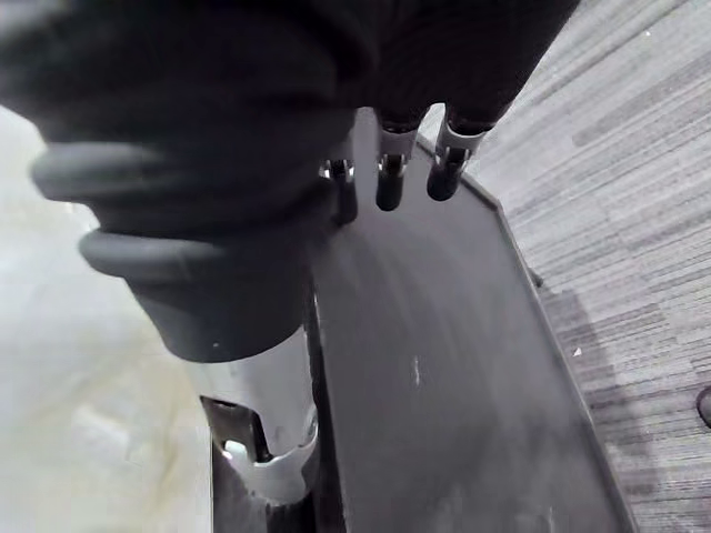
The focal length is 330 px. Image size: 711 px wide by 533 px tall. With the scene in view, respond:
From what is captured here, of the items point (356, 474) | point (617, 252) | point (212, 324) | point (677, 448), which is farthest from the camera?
point (617, 252)

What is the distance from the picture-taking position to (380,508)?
131 mm

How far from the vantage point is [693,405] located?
19.17 inches

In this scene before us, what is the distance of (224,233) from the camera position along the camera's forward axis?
5.3 centimetres

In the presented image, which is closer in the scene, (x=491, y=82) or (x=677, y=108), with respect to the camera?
(x=491, y=82)

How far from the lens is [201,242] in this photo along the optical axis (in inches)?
2.07

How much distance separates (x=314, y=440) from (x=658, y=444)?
2.210 feet

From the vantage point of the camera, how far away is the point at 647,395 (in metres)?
0.53

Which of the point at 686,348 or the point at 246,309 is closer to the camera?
the point at 246,309

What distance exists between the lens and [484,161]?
807mm

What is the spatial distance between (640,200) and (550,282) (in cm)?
19.9

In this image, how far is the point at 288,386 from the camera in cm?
7.7

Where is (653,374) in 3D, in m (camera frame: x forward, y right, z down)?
(0.527, 0.492, 0.154)

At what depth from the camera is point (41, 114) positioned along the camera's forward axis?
1.71 inches

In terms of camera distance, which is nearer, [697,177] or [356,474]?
[356,474]

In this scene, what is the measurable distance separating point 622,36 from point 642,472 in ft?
2.63

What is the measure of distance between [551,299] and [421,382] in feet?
1.93

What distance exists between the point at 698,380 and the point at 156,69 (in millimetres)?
733

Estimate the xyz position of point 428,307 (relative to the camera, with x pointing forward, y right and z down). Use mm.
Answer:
(218, 54, 19)

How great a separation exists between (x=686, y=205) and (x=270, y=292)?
0.75 metres

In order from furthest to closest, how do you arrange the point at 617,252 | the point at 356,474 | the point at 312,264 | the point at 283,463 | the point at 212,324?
the point at 617,252 > the point at 312,264 > the point at 356,474 > the point at 283,463 > the point at 212,324

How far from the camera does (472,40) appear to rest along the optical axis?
6.1 centimetres

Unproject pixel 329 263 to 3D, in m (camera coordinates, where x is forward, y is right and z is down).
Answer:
(0.168, -0.008, -0.008)
